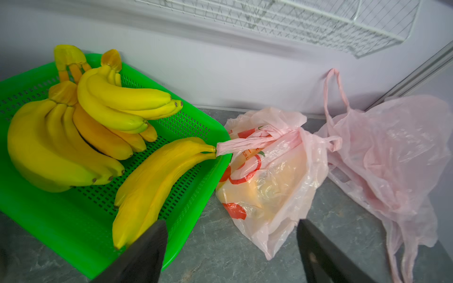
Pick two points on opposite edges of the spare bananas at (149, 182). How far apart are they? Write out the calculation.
True span ~ 7.0 cm
Opposite edges: (135, 169), (166, 198)
Apparent span = sqrt((166 - 135)**2 + (198 - 169)**2) = 42 px
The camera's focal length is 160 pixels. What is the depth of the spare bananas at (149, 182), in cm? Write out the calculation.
Depth = focal length * true span / apparent span = 160 * 7.0 / 42 = 26.7 cm
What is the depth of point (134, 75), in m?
0.336
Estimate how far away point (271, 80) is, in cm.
46.7
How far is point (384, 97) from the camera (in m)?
0.607
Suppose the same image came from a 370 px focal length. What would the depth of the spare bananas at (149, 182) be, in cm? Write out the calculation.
Depth = focal length * true span / apparent span = 370 * 7.0 / 42 = 61.7 cm
